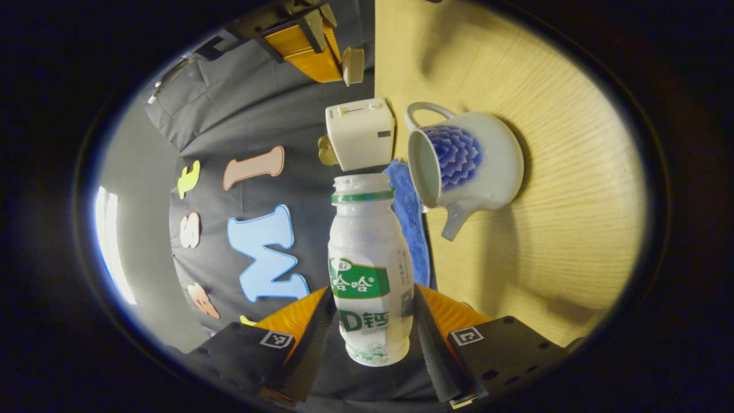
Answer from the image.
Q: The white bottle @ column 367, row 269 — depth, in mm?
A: ~93 mm
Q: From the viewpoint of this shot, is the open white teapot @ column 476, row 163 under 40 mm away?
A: No
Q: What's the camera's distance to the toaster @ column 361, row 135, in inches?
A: ~16.8 in
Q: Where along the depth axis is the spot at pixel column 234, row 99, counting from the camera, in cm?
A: ~49.4 cm
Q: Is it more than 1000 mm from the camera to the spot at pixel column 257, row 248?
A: No
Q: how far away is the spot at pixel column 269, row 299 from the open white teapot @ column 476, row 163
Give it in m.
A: ~0.777 m
